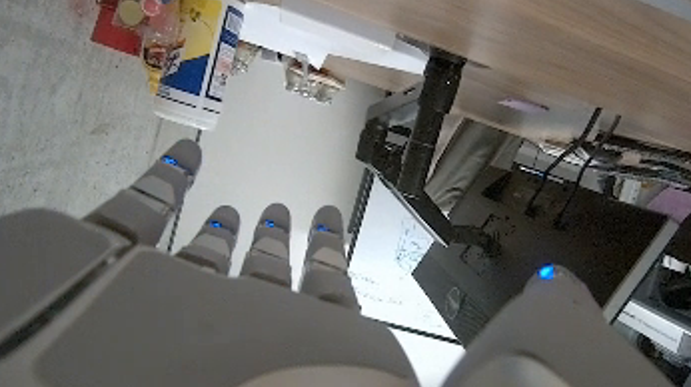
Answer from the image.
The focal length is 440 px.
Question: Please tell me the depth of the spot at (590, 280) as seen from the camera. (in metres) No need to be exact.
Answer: Around 0.70 metres.

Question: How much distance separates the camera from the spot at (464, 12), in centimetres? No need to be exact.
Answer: Around 36 centimetres.

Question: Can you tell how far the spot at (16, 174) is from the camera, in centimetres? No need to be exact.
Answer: Around 66 centimetres.

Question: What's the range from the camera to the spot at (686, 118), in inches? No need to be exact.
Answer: Around 19 inches.

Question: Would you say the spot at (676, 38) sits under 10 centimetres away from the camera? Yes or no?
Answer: No.

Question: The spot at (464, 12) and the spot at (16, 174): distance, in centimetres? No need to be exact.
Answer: Around 66 centimetres.

